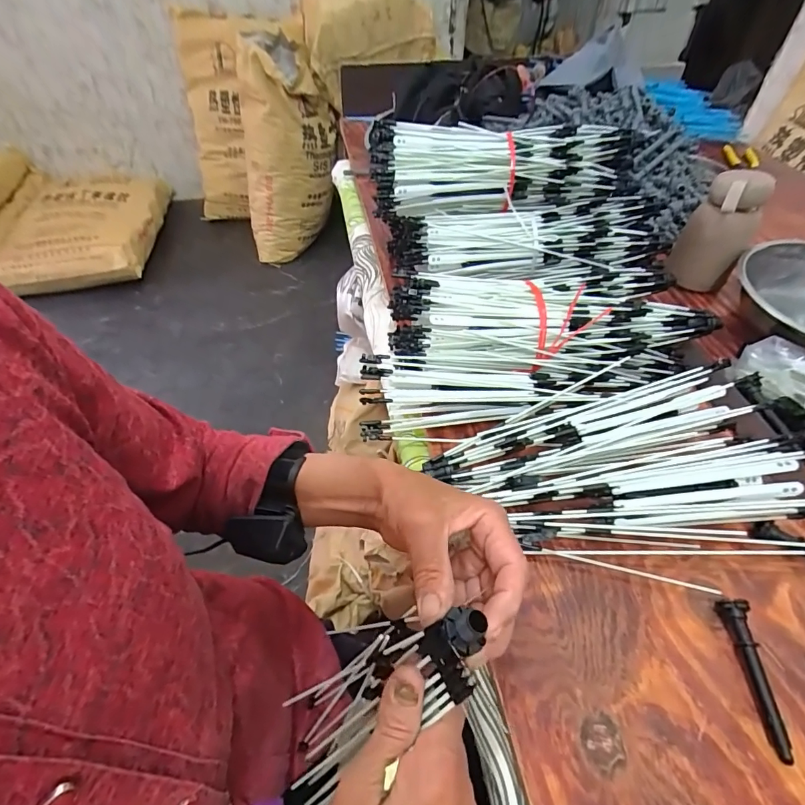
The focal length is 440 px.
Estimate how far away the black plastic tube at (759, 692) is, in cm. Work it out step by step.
Endpoints: (724, 598), (793, 763)
Physical size ≈ 12.2 cm
Apparent size = sqrt((793 - 724)^2 + (763 - 598)^2) = 179 px
Depth = focal length * physical size / apparent size = 440 * 12.2 / 179 = 30.0 cm
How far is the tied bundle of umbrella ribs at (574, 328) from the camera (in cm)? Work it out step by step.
Endpoints: (390, 307), (720, 324)
Physical size ≈ 35.3 cm
Apparent size = sqrt((720 - 390)^2 + (324 - 307)^2) = 330 px
Depth = focal length * physical size / apparent size = 440 * 35.3 / 330 = 47.1 cm
